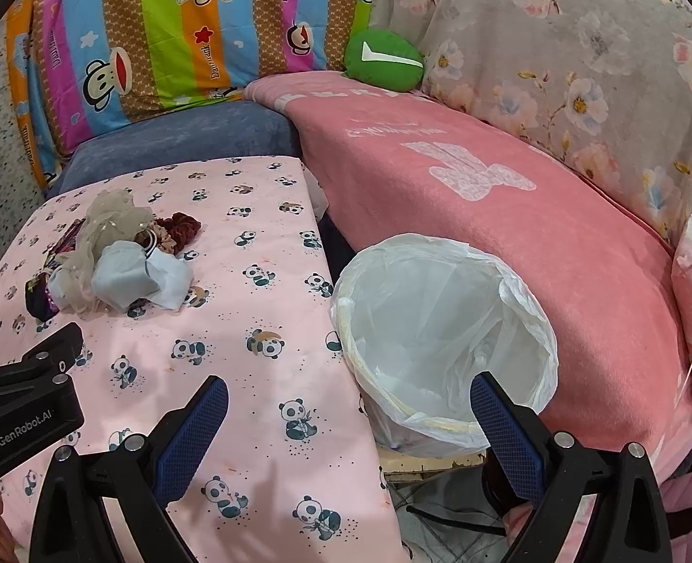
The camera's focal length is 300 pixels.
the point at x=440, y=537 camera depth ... 64.8 cm
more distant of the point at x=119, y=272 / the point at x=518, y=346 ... the point at x=518, y=346
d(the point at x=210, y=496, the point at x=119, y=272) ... 22.3 cm
